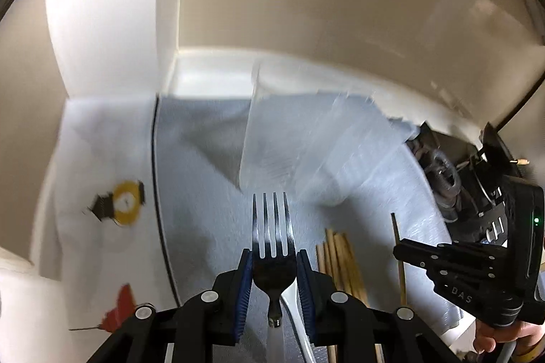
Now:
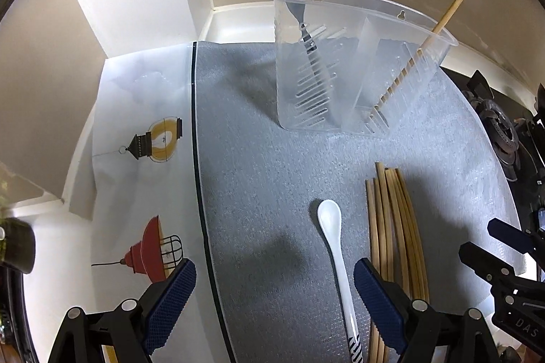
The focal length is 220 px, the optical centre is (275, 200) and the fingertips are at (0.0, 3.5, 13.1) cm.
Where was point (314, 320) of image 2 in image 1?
out of view
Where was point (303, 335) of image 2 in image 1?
out of view
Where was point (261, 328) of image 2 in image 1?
out of view
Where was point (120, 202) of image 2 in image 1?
[87, 266]
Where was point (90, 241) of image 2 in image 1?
[64, 304]
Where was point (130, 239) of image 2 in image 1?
[103, 305]
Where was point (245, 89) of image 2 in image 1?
[206, 150]
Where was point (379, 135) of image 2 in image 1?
[330, 201]
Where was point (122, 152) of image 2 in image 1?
[85, 212]
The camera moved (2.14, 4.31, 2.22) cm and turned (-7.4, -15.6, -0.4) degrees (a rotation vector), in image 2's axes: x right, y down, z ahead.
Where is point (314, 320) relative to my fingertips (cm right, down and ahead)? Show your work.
In image 1: out of view, so can't triangulate
Depth by eye ≈ 17.1 cm
Right of the camera ≈ 3.5 cm
Down from the camera ≈ 10.5 cm
From the fingertips = (right, down, depth) − fingertips = (3.5, 10.5, 17.1) − (0.0, 3.5, 13.1) = (3.5, 7.0, 4.0) cm
Would the fingertips close on that exact spot? no
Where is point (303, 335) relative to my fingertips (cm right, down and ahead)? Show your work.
In image 1: out of view, so can't triangulate
Depth by eye ≈ 16.6 cm
Right of the camera ≈ 2.5 cm
Down from the camera ≈ 11.9 cm
From the fingertips = (right, down, depth) − fingertips = (2.5, 11.9, 16.6) − (0.0, 3.5, 13.1) = (2.5, 8.4, 3.5) cm
Would the fingertips close on that exact spot? no
